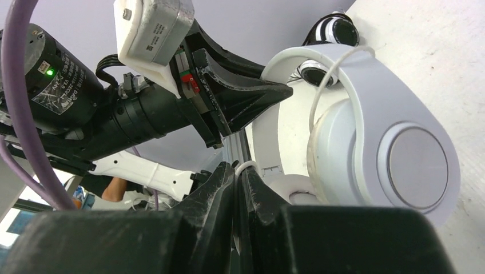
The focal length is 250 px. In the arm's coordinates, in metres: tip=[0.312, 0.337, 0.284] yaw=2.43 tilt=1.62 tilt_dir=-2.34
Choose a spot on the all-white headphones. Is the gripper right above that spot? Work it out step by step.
All-white headphones: at (382, 158)
Going straight down, the gripper lands at: (434, 259)
Offset right in the picture ≈ 0.064 m (measured in the arm's xy plane; from this camera angle, the point appears left of the landing spot)
Offset up in the picture ≈ -0.013 m (measured in the arm's xy plane; from this camera angle, the point appears above the landing spot)
Picture right, in the arm's axes = (cos(yaw), sin(yaw)) = (cos(2.43), sin(2.43)) = (-0.757, 0.653)
Picture up, in the arm's axes = (-sin(yaw), cos(yaw)) = (-0.653, -0.757)
Move = offset right · picture right + offset up · picture up = 0.064 · (-0.757, 0.653) + (-0.013) · (-0.653, -0.757) = (-0.040, 0.052) m
New position = tip + move = (0.312, 0.337) + (-0.040, 0.052) = (0.272, 0.389) m
Length of the move = √((-0.040)² + 0.052²) = 0.066 m
Lined up (within 0.02 m)? 0.066 ≥ 0.02, so no
